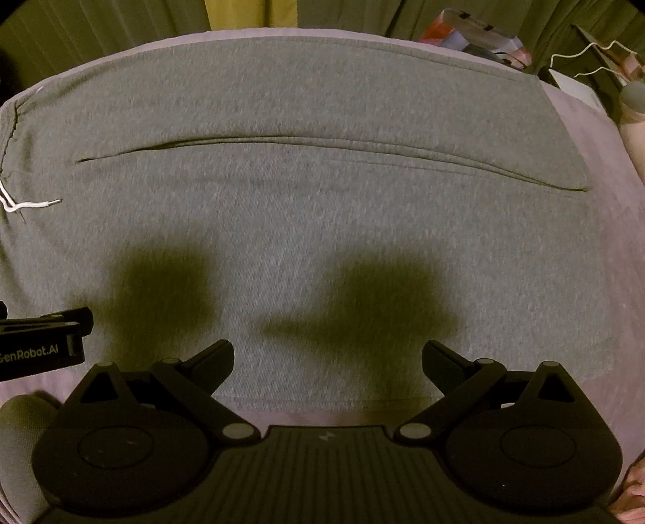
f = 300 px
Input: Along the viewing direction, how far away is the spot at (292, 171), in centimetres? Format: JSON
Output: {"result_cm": 25.8}
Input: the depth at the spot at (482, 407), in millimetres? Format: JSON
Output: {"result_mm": 70}
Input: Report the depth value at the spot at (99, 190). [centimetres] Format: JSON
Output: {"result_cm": 24.3}
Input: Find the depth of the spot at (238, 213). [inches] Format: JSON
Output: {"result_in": 9.9}
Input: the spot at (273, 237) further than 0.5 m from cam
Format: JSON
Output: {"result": false}
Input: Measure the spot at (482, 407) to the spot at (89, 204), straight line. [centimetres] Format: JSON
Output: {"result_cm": 36.4}
